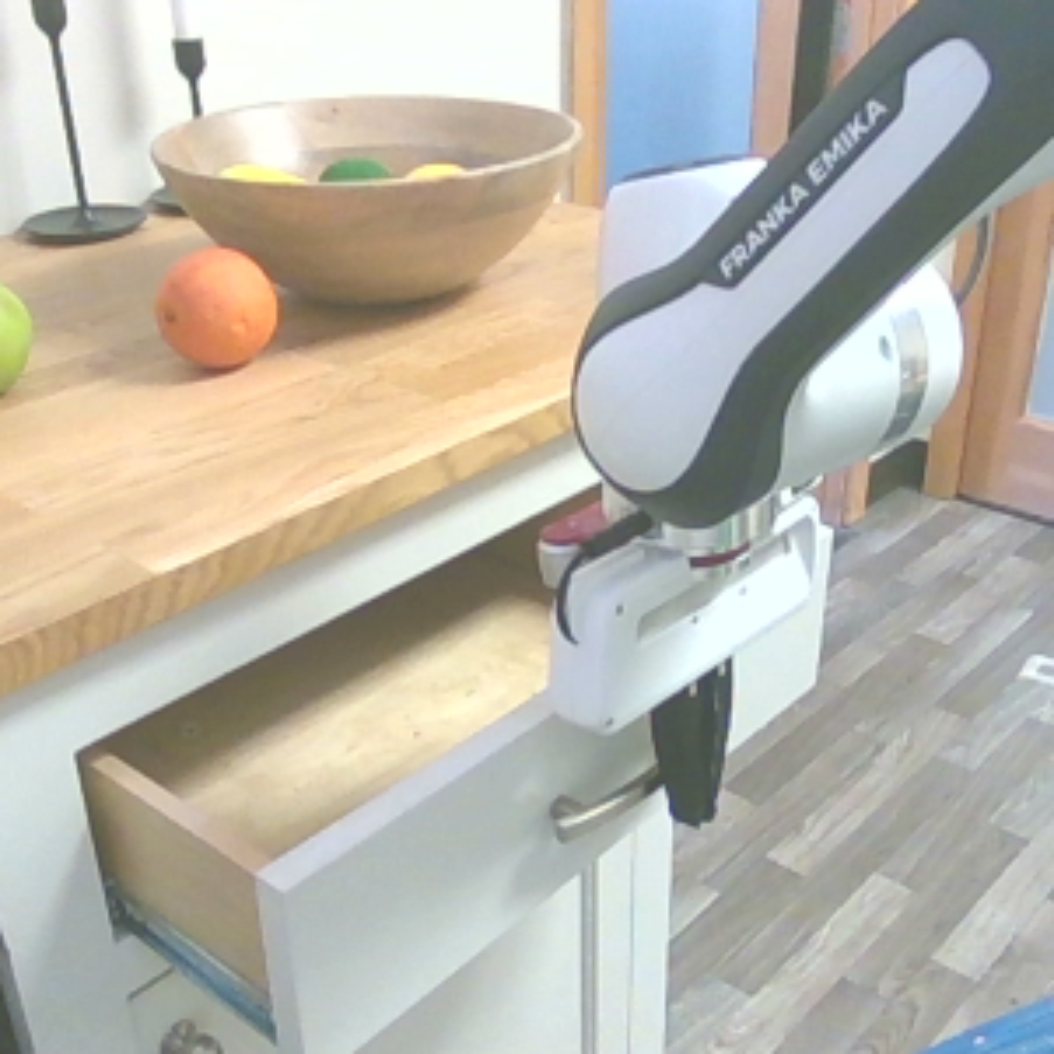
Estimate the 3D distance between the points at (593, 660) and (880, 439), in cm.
16.5
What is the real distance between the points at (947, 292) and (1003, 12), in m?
0.18
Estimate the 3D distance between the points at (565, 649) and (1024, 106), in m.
0.32
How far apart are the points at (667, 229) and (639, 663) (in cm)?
20.3
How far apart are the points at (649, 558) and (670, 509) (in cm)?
12.1
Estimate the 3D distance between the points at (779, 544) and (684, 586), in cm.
8.7
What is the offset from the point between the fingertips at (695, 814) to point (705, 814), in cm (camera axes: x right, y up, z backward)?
0.4, 0.2, 1.2
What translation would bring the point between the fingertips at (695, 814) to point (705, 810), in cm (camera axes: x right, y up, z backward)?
0.4, 0.4, 1.3
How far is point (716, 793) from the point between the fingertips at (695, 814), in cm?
1.9
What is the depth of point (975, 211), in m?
0.44
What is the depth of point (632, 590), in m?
0.64
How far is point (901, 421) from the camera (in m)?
0.57
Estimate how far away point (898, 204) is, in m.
0.44
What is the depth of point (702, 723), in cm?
72.9
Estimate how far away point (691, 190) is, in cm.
60.1
